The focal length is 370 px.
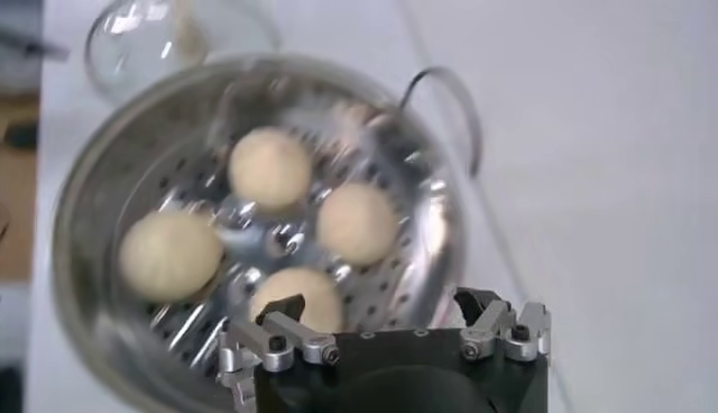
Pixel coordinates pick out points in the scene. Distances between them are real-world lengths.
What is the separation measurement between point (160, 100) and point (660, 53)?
987mm

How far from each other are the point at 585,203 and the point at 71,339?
677 millimetres

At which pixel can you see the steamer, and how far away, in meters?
[97,201], 0.285 meters

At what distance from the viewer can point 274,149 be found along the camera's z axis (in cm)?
32.9

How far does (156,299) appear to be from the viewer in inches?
11.67

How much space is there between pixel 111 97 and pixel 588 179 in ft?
2.53

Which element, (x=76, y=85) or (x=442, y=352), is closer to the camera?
(x=442, y=352)

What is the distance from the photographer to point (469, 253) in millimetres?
540

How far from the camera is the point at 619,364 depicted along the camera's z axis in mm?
511

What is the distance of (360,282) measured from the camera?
348mm

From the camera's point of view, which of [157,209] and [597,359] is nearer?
[157,209]

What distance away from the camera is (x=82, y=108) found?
1.725 feet

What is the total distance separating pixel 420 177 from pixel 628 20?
82.2 cm

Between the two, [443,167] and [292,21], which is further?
[292,21]

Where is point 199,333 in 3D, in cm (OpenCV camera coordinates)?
(-13.4, 9.9, 30.4)

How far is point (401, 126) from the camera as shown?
1.128ft

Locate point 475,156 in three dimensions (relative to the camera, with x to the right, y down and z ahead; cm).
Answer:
(18.4, -9.2, 60.1)

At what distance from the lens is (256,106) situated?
37.7 cm
